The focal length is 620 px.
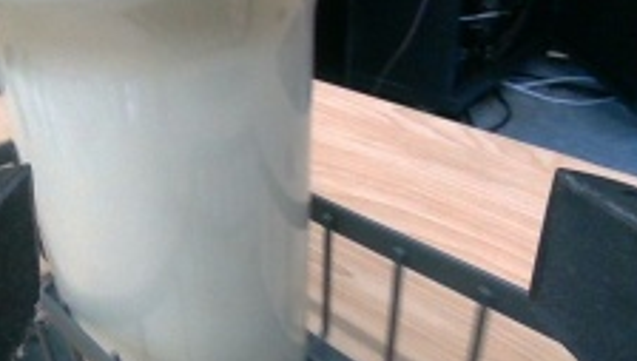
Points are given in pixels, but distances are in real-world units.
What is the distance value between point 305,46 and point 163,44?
4.1 centimetres

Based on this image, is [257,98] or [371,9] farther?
[371,9]

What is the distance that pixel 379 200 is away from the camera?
392 mm

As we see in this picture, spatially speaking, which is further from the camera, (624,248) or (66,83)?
(66,83)

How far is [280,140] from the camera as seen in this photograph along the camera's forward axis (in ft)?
0.490

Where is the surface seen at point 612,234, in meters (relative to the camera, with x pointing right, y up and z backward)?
(0.036, -0.007, -0.084)

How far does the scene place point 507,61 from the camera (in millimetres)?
1974

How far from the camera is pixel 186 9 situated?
0.113 metres

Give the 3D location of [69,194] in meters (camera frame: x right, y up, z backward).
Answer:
(-0.059, -0.003, -0.141)

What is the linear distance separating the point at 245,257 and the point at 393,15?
4.795 feet

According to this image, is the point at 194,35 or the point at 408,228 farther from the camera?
the point at 408,228

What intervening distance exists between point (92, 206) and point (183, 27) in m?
0.051

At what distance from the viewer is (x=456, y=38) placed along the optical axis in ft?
5.133

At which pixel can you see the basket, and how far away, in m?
[416, 260], 0.188 m

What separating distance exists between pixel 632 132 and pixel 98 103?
1790mm

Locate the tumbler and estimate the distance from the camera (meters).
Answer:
(163, 117), 0.128 meters

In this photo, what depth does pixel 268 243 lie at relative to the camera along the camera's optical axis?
6.30 inches

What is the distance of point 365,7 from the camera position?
1.558 m

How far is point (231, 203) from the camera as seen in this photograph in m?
0.146
